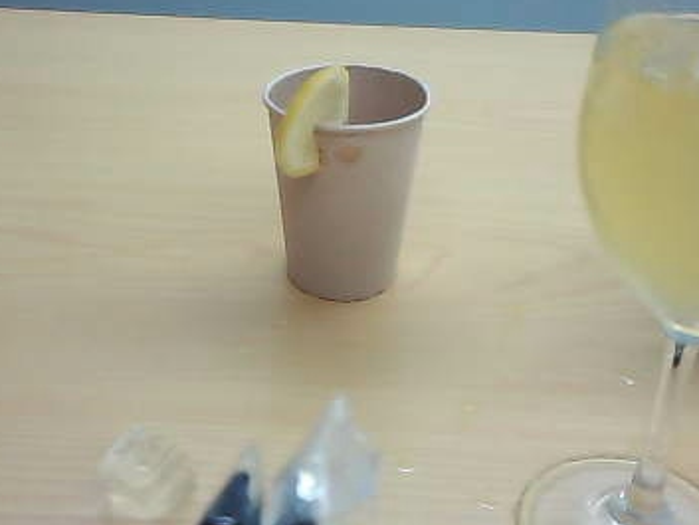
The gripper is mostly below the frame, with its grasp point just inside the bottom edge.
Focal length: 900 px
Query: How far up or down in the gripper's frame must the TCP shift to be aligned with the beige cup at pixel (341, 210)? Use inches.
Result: You'd move 5.2 in down.
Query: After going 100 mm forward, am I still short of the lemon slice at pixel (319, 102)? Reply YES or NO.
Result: YES
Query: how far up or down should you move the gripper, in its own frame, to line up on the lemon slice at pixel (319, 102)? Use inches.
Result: Shift 3.1 in down.
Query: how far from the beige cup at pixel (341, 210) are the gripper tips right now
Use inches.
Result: Estimated at 11.5 in.
